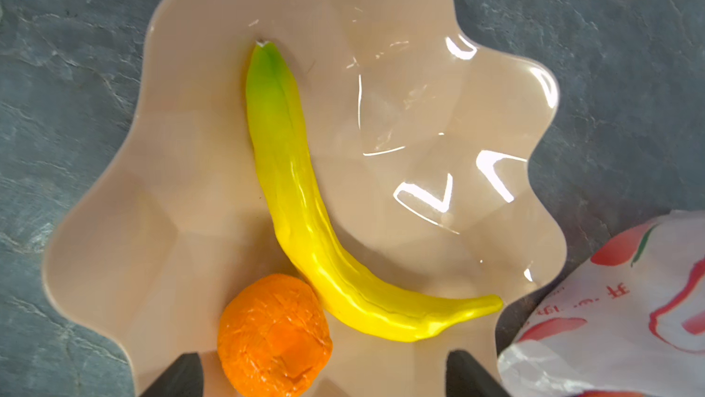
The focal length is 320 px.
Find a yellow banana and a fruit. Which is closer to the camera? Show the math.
Yellow banana: at (397, 315), depth ≈ 18.0 cm
Fruit: at (275, 346), depth ≈ 15.1 cm
Compare the depths: 15.1 < 18.0
Answer: fruit
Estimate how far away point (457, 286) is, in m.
0.213
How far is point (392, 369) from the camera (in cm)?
20.5
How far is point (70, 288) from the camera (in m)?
0.110
